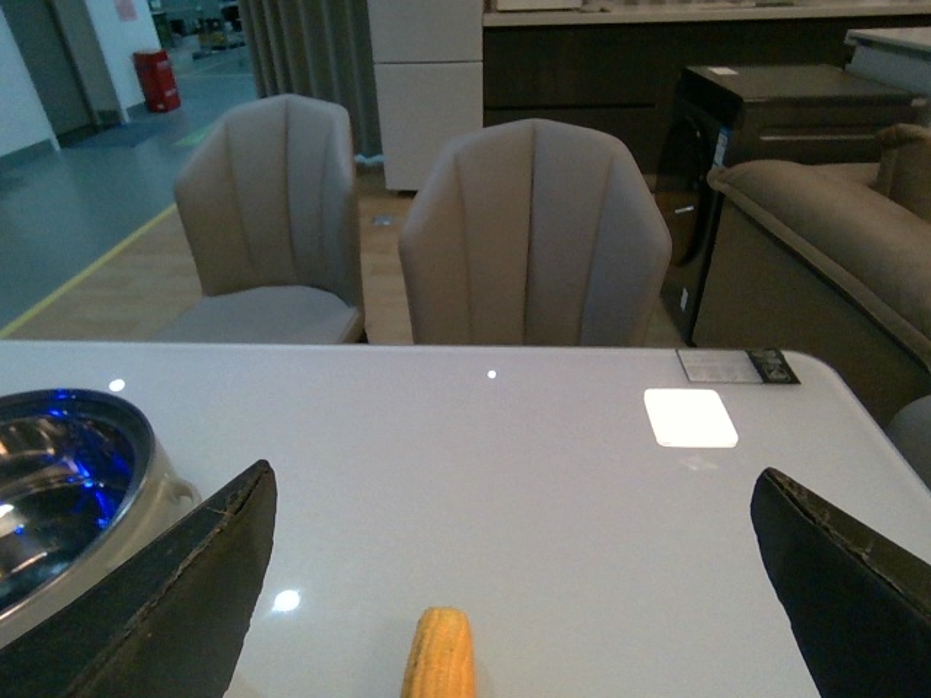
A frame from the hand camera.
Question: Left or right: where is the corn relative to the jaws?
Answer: Left

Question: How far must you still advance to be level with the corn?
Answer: Around 0.149 metres

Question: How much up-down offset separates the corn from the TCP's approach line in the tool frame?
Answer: Down 0.285 metres

